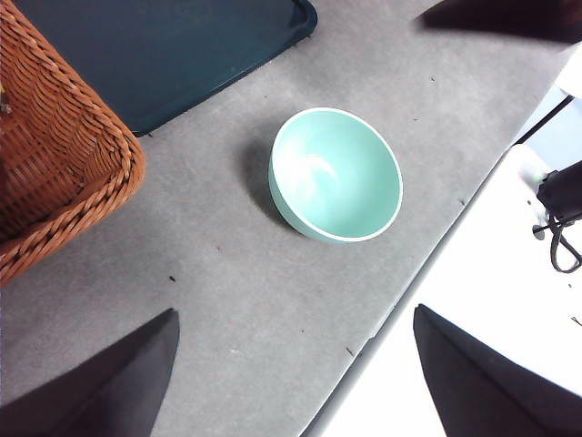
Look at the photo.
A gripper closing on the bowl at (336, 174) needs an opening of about 11.8cm.
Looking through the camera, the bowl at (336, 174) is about 40.0cm away.
